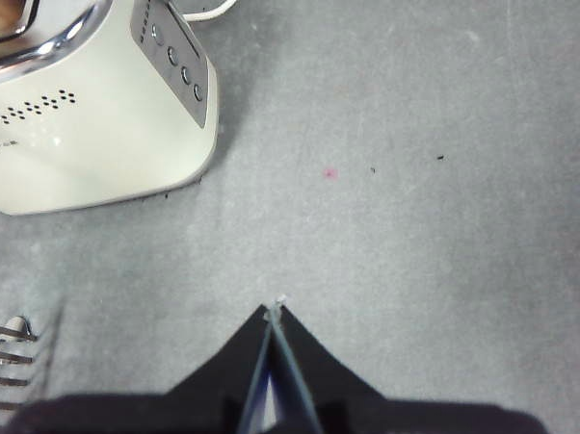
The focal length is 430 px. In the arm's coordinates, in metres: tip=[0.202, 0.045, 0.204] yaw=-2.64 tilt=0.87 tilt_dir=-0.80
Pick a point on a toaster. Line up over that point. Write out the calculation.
Toaster: pixel (91, 98)
Spot straight below the gripper: (361, 388)
Gap right in the image ≈ -0.144 m
Gap up in the image ≈ 0.167 m
Image right, in the arm's axes = (cos(yaw), sin(yaw)) = (cos(-2.64), sin(-2.64)) = (-0.877, -0.481)
Image up, in the arm's axes = (-sin(yaw), cos(yaw)) = (0.481, -0.877)
Move = gap right × image right + gap up × image up = -0.144 × (-0.877, -0.481) + 0.167 × (0.481, -0.877) = (0.207, -0.077) m
New position = tip + move = (0.202, 0.045) + (0.207, -0.077) = (0.409, -0.032) m
Distance to move = √(0.207² + (-0.077)²) = 0.221 m
Already lined up (within 0.02 m)? 0.221 ≥ 0.02, so no
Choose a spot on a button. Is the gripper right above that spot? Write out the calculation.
Button: pixel (171, 53)
Spot straight below the gripper: (361, 388)
Gap right in the image ≈ -0.111 m
Gap up in the image ≈ 0.232 m
Image right, in the arm's axes = (cos(yaw), sin(yaw)) = (cos(-2.64), sin(-2.64)) = (-0.877, -0.481)
Image up, in the arm's axes = (-sin(yaw), cos(yaw)) = (0.481, -0.877)
Move = gap right × image right + gap up × image up = -0.111 × (-0.877, -0.481) + 0.232 × (0.481, -0.877) = (0.209, -0.150) m
New position = tip + move = (0.202, 0.045) + (0.209, -0.150) = (0.411, -0.105) m
Distance to move = √(0.209² + (-0.150)²) = 0.257 m
Lined up (within 0.02 m)? 0.257 ≥ 0.02, so no
